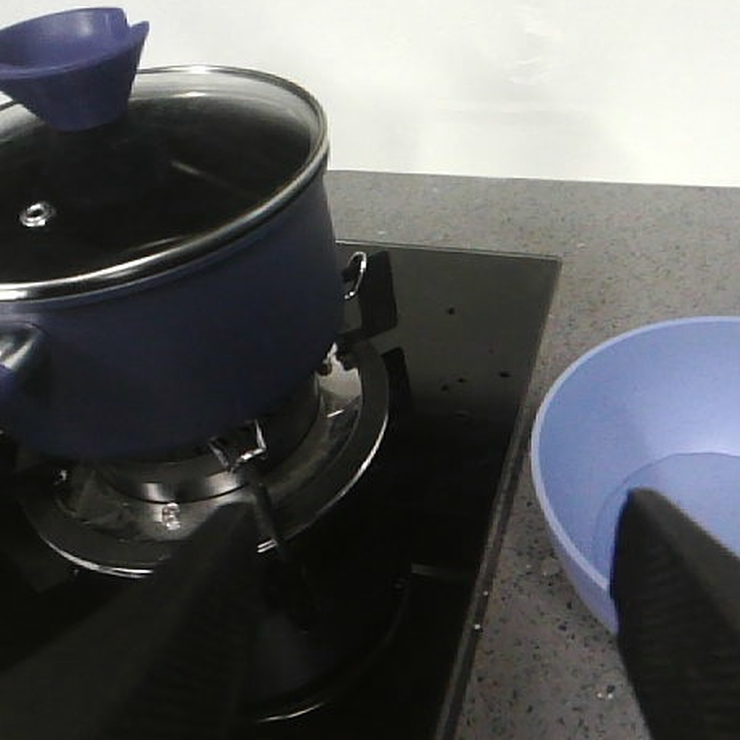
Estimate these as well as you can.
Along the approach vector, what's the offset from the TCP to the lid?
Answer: 0.172 m.
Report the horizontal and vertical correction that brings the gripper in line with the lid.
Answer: Left by 0.136 m, then up by 0.017 m.
